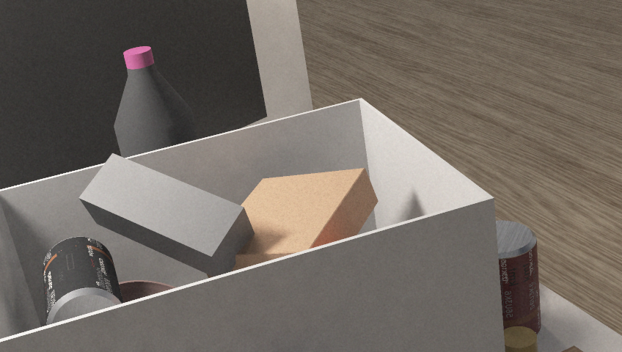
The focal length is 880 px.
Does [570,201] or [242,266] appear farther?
[570,201]

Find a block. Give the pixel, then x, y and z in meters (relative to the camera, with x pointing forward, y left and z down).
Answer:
[168, 215], at (0.793, 0.128, 0.036)

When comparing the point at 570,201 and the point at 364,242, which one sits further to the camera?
the point at 570,201

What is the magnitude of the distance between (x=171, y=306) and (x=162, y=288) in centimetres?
25.6

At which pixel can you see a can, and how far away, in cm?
(78,279), 75.1 cm

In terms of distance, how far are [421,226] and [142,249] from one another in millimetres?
374

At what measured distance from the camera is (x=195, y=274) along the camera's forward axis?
3.241 ft

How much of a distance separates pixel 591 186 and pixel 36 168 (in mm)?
1823

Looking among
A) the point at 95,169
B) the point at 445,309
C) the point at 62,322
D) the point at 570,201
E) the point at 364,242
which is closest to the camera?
the point at 62,322

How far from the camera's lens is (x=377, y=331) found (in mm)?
724

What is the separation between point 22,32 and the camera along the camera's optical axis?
1068mm

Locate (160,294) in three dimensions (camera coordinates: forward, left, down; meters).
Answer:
(0.653, 0.111, 0.087)

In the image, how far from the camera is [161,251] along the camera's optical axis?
82.3 centimetres

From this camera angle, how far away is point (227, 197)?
0.97m

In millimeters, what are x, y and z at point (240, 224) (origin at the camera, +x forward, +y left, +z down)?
(791, 63, 44)

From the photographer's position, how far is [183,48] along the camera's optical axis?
1.23 meters

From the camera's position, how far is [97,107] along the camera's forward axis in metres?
1.16

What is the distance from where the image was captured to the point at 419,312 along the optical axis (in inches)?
28.76

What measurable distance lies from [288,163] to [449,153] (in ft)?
6.48
